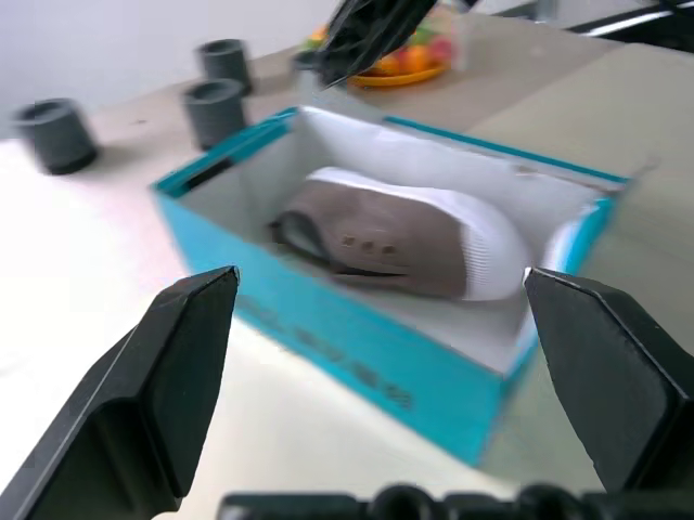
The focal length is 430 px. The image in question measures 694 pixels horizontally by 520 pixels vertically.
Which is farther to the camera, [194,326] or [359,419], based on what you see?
[359,419]

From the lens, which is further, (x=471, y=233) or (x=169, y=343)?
(x=471, y=233)

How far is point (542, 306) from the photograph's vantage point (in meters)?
0.096

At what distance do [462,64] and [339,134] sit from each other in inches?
12.50

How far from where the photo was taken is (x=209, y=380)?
0.081m

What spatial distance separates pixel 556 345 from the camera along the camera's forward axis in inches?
3.48

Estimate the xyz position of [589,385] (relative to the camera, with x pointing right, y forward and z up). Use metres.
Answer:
(0.044, 0.076, -0.022)

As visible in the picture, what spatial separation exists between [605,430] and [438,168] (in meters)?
0.203

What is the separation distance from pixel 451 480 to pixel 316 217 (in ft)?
0.535

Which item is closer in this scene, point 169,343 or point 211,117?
point 169,343

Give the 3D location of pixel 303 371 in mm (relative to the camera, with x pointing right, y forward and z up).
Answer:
(-24, 236, -61)

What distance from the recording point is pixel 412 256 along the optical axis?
0.245 m

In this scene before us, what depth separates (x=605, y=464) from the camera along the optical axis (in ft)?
0.234

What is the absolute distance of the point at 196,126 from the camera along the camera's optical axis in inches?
15.92

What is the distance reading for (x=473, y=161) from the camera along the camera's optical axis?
0.241 meters

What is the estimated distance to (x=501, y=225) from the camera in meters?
0.232

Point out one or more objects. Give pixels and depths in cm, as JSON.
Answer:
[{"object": "shoe", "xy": [401, 233], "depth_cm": 24.5}, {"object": "shoebox", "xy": [325, 325], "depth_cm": 20.0}]

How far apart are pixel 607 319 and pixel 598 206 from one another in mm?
159
